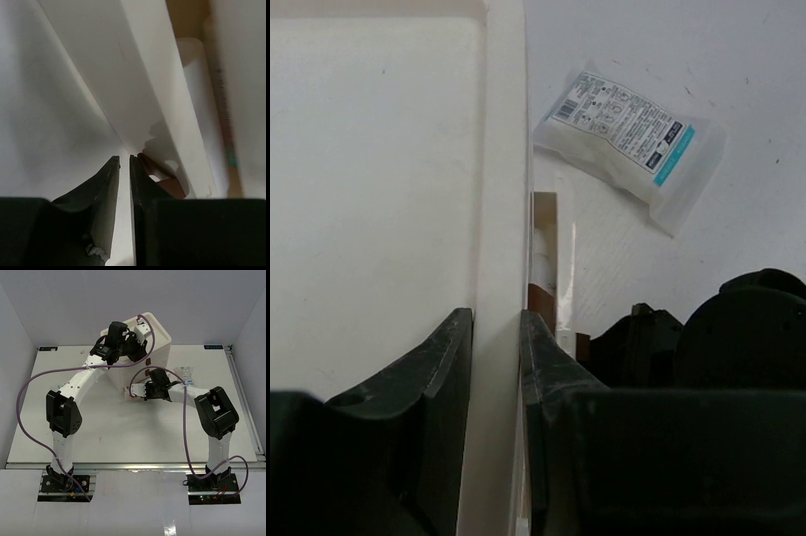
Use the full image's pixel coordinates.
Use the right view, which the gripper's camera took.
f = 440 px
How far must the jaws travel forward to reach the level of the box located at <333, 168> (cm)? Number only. 5.4
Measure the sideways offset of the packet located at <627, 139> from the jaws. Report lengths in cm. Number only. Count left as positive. -10.3
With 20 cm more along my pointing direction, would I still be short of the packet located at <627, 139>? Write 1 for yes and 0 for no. 1
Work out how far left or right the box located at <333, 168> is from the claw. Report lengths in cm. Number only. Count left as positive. 6.4
